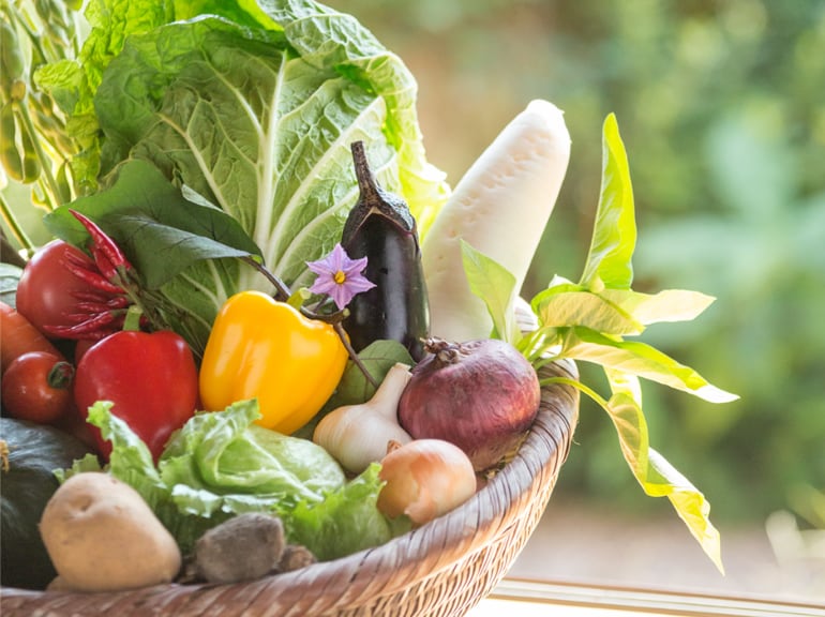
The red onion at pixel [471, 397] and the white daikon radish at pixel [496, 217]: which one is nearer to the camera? red onion
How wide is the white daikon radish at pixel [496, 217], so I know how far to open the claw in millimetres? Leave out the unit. 69
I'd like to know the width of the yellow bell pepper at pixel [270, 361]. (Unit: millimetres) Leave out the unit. 85
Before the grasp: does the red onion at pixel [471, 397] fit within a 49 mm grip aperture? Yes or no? no
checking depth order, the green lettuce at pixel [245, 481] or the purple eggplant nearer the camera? green lettuce
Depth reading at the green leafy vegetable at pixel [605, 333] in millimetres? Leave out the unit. 953
